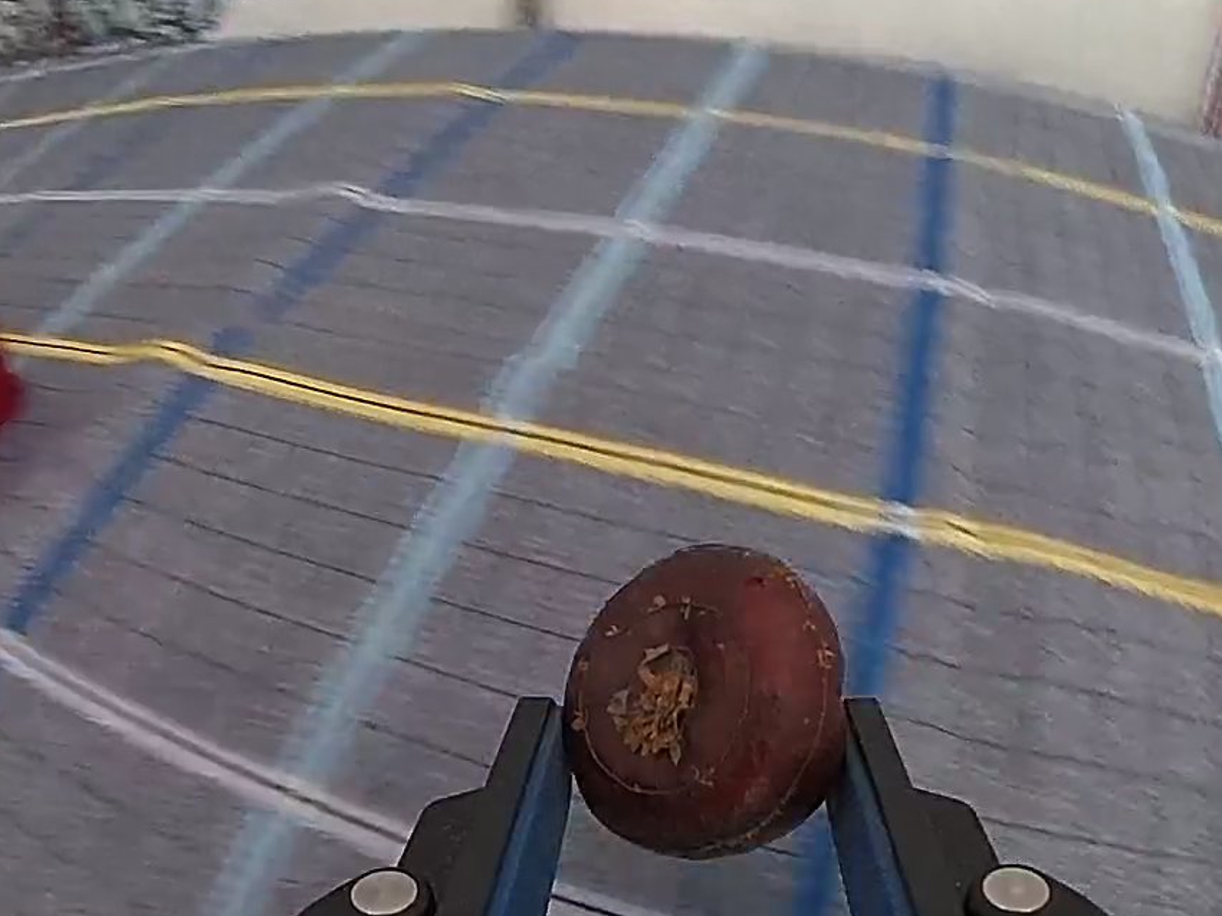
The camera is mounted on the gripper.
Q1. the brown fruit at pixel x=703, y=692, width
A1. Looks like 0.036 metres.

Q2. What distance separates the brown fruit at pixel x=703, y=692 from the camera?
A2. It's roughly 0.106 metres from the lens.

